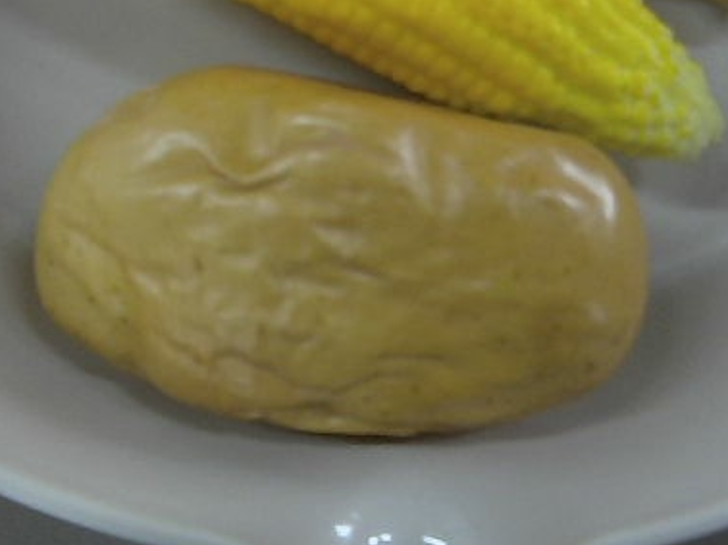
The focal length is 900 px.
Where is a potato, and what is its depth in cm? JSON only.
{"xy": [307, 255], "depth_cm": 12.7}
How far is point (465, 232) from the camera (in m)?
0.128
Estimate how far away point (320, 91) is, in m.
0.132
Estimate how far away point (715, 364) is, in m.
0.156
